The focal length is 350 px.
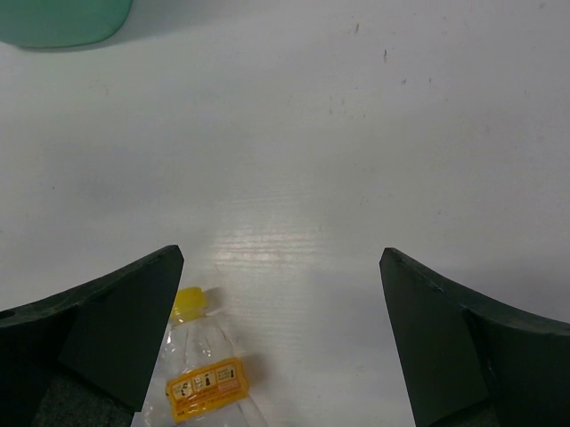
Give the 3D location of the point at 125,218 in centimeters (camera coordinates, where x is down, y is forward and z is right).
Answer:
(0.7, 32.3, -15.6)

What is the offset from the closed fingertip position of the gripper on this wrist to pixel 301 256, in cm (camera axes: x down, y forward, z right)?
(1.7, 13.1, 1.3)

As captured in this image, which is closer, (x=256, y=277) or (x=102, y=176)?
(x=256, y=277)

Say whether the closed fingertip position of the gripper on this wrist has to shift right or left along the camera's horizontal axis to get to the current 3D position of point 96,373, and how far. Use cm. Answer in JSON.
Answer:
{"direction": "left", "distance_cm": 4.4}

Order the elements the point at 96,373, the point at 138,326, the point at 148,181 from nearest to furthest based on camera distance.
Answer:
the point at 96,373, the point at 138,326, the point at 148,181

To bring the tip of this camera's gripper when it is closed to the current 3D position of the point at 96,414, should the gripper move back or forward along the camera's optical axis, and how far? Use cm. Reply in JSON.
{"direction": "back", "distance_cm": 6.1}

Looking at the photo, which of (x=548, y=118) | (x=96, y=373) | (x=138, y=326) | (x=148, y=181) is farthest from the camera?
(x=148, y=181)

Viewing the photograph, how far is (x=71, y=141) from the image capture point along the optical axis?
0.35 metres

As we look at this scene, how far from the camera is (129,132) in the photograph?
0.34 m

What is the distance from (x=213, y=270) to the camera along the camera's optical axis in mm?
295

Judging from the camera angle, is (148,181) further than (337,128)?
Yes

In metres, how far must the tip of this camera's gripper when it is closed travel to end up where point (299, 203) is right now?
0.14

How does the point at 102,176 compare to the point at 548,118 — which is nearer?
the point at 548,118

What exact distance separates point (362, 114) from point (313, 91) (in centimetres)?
4.7

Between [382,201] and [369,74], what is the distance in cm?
10.8

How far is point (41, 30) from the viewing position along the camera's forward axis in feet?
1.10

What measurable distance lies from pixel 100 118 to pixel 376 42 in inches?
10.79

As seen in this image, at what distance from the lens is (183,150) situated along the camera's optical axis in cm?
32.0

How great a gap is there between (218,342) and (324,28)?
0.27 meters

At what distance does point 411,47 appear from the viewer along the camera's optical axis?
0.935 ft

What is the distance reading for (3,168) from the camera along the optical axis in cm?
36.8

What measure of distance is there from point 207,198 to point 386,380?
0.20m

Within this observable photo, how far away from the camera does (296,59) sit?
0.31 meters

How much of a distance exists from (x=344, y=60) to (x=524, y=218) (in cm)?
18.7

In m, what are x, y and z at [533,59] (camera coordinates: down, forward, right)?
(-0.115, 0.262, 0.182)

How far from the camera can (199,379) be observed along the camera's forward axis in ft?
0.75

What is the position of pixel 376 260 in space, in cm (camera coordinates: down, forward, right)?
(3.8, 26.6, 6.3)
